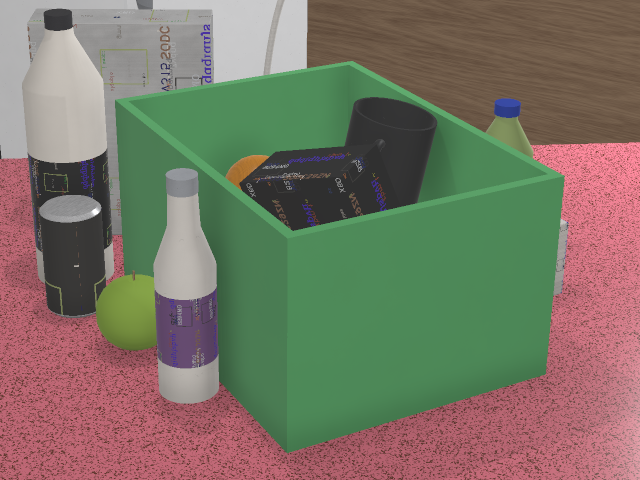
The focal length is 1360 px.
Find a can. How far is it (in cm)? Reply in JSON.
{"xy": [72, 254], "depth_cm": 145.2}
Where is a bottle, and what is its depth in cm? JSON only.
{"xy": [186, 298], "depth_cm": 128.5}
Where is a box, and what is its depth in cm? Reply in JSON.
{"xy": [322, 185], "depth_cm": 132.5}
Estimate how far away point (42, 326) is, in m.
1.472
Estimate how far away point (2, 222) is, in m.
1.713
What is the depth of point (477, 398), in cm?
135.0
